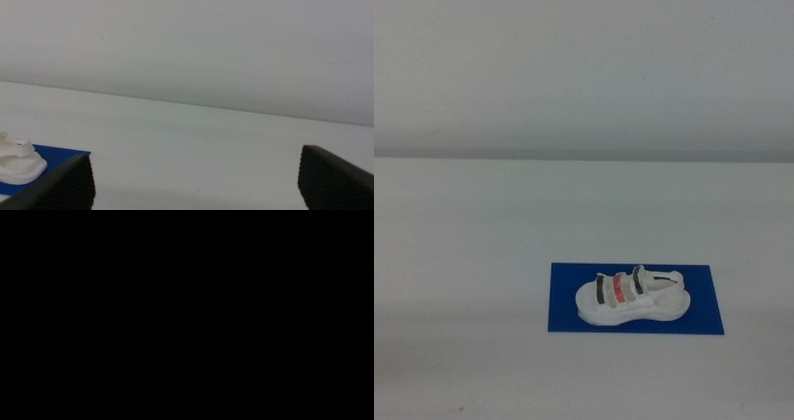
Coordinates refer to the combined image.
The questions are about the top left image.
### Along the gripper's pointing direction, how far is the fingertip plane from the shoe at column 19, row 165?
around 7.3 inches

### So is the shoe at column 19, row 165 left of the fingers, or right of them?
left

